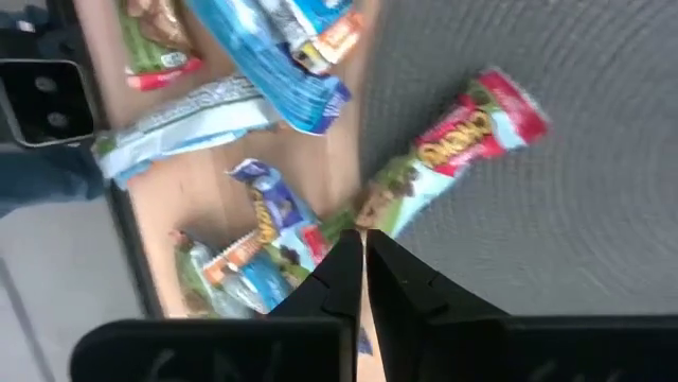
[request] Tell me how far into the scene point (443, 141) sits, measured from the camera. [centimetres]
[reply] It's 15.2 centimetres away.
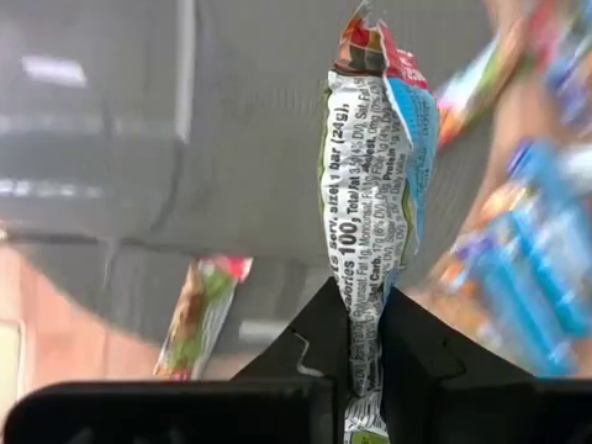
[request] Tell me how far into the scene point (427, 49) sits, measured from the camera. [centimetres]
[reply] It's 27.8 centimetres away.
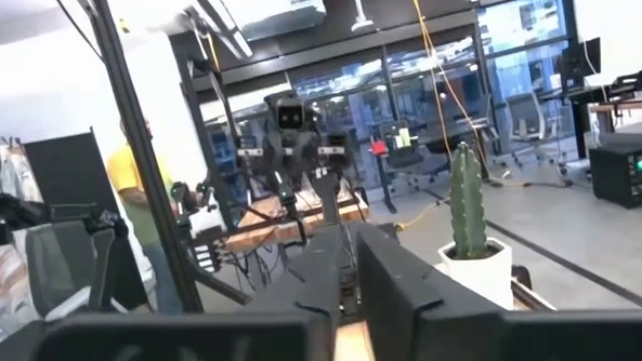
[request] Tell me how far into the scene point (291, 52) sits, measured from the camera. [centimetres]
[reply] It's 491.2 centimetres away.
